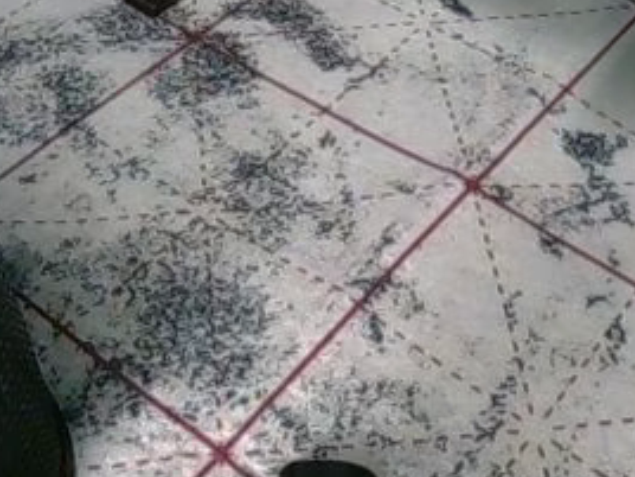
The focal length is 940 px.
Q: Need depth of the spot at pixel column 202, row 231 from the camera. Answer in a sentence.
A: From where the picture was taken, the spot at pixel column 202, row 231 is about 236 millimeters away.
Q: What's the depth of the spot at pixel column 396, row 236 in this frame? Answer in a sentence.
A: From the lens, the spot at pixel column 396, row 236 is about 237 millimeters away.
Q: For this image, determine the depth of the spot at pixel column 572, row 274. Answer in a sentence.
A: The camera is separated from the spot at pixel column 572, row 274 by 233 millimeters.
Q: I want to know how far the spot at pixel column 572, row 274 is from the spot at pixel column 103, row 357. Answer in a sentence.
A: The distance separating the spot at pixel column 572, row 274 and the spot at pixel column 103, row 357 is roughly 116 millimeters.
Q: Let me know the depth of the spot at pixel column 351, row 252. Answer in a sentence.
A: The scene depth at the spot at pixel column 351, row 252 is 233 millimeters.
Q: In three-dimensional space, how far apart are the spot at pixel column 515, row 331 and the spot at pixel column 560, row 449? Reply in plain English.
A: Straight-line distance, the spot at pixel column 515, row 331 to the spot at pixel column 560, row 449: 31 millimeters.
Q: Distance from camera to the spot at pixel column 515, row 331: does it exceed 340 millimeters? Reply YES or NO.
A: NO
